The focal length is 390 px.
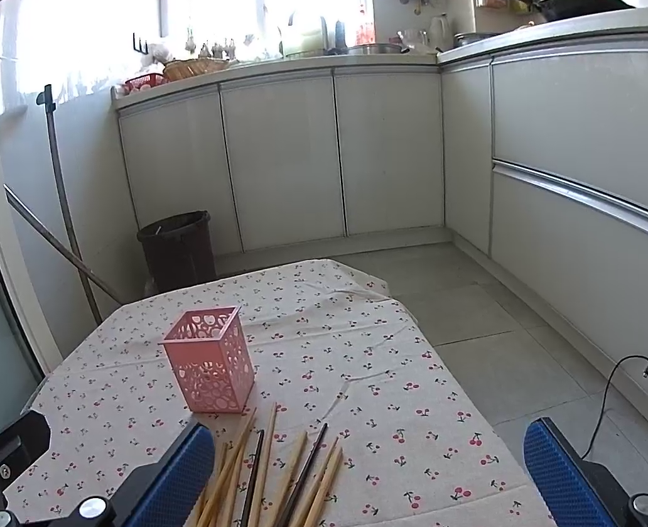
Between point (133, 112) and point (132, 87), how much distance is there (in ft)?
0.48

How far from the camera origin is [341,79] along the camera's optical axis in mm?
1298

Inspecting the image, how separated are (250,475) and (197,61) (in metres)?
1.47

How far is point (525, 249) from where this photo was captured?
95.4cm

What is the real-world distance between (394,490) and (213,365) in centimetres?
22.0

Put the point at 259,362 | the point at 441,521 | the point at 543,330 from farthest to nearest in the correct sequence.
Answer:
the point at 543,330, the point at 259,362, the point at 441,521

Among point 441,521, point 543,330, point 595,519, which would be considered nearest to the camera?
point 595,519

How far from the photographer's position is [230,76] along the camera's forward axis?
4.090ft

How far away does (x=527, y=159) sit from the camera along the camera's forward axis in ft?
2.88

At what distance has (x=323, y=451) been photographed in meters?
0.35

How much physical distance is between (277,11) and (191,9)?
470 mm

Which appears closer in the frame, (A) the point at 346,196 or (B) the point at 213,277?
(B) the point at 213,277

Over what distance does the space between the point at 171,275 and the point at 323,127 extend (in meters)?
0.74

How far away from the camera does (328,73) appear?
4.218 feet

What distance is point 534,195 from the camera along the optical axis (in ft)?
2.87

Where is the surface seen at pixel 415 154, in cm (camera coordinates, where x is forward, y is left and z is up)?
(142.5, -34.2, 42.8)

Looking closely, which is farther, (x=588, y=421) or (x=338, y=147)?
(x=338, y=147)

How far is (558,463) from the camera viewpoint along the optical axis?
7.5cm

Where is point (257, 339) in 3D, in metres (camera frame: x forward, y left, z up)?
(0.556, 0.098, -0.109)

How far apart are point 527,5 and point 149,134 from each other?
1655mm

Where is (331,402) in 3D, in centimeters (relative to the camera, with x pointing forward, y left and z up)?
(41.3, -0.7, -15.4)

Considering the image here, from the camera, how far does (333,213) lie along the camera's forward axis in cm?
148.4

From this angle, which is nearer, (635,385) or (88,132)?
(635,385)
